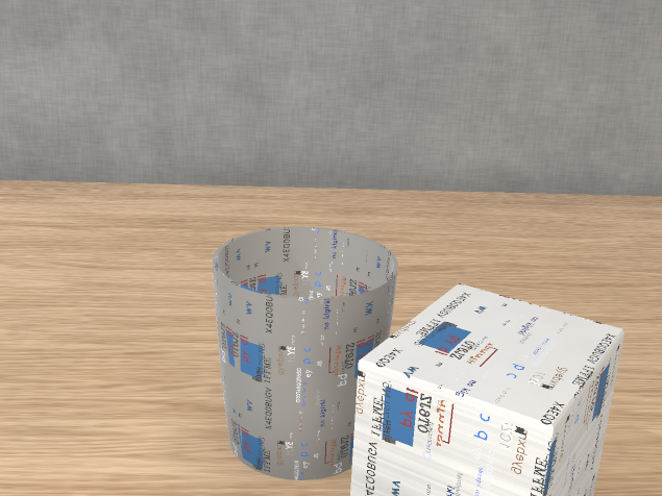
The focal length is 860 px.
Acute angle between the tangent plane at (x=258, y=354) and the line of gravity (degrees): 4
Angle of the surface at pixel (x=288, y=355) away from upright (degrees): 3
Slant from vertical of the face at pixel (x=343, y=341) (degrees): 3
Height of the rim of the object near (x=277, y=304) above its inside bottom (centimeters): 9
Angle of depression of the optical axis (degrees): 22
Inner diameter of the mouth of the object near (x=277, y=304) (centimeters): 8
